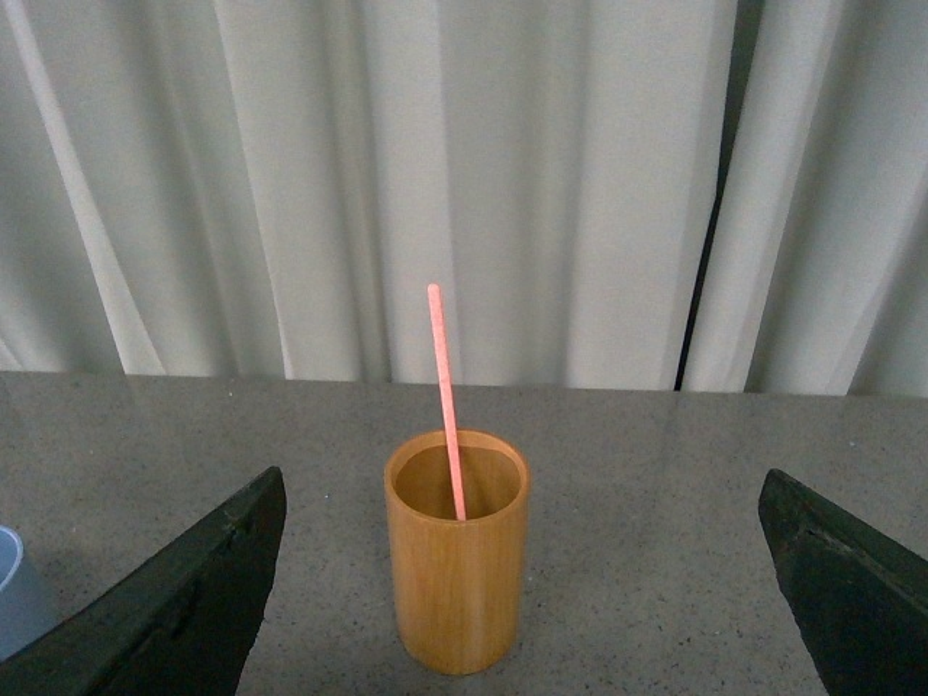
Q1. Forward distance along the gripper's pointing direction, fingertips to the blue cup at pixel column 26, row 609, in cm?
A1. 12.4 cm

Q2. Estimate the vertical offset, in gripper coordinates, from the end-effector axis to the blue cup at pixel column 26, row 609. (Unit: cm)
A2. down by 20.7 cm

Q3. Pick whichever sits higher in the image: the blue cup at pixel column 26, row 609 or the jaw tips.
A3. the jaw tips

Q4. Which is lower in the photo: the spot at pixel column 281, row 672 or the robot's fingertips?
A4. the spot at pixel column 281, row 672

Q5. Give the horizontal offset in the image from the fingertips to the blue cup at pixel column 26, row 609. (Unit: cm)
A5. left by 24.8 cm

